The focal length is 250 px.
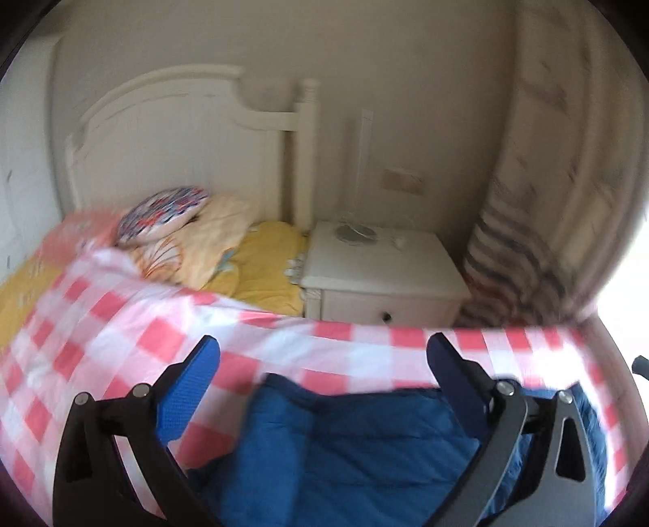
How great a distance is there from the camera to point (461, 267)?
0.842m

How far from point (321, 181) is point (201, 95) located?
625 millimetres

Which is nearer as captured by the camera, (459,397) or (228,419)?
(459,397)

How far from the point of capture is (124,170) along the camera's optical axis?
34.69 inches

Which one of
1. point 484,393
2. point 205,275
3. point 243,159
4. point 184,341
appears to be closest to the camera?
point 484,393

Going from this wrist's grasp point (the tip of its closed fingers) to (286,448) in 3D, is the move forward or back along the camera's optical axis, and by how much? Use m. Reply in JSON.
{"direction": "forward", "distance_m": 0.053}

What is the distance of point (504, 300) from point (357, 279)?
21.25 inches

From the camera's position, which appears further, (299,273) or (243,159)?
(243,159)

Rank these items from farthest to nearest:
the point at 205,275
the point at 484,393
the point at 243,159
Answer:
the point at 243,159
the point at 205,275
the point at 484,393

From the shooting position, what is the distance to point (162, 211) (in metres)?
0.691

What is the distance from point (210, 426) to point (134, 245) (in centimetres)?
69.3

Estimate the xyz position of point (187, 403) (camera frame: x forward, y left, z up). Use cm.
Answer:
(7.4, 5.1, -5.1)

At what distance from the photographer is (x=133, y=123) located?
74.9cm

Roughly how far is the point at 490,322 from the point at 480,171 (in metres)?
0.624

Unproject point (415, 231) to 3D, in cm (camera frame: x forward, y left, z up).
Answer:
(102.6, -39.8, 15.4)

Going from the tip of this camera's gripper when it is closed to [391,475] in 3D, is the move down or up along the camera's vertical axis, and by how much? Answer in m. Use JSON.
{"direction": "down", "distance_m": 0.148}

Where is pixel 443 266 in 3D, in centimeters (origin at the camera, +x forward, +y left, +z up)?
(82.3, -43.2, 0.3)

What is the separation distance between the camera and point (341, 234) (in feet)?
3.141

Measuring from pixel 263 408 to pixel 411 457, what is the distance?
0.151 metres

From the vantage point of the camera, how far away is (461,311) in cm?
80.2

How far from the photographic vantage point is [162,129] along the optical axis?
789 millimetres

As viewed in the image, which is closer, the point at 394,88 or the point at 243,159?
the point at 394,88

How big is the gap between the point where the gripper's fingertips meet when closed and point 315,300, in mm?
607

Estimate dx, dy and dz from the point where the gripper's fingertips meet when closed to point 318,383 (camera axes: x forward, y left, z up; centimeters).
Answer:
(16.3, 0.5, -11.3)

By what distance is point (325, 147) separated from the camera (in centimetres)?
87.9

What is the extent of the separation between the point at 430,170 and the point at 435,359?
985 mm

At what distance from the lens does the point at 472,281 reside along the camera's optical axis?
0.768 metres
